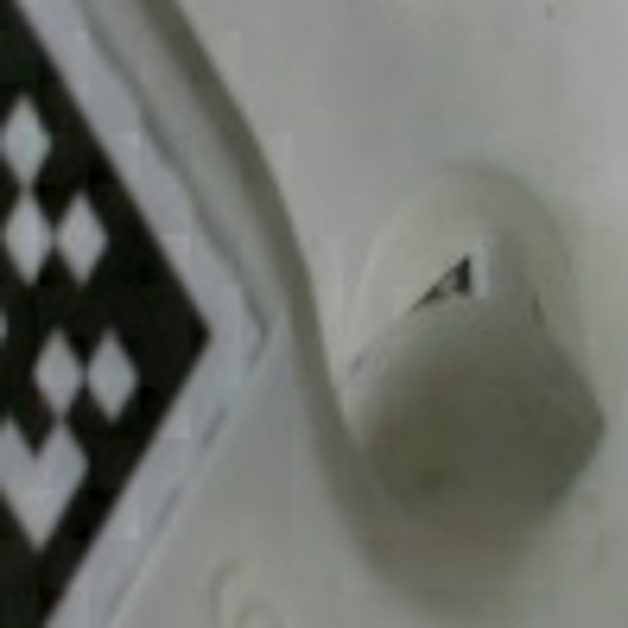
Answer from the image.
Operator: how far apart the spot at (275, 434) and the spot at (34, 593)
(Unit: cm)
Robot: 1.6 cm
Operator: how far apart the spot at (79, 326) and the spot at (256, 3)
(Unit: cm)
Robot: 12.3 cm
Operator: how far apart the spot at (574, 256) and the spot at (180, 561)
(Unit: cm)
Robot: 12.6 cm
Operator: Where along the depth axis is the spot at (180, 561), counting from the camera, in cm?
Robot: 6.0 cm
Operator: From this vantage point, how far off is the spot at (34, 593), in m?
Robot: 0.061 m
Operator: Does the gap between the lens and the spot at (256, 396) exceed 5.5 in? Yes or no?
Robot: no
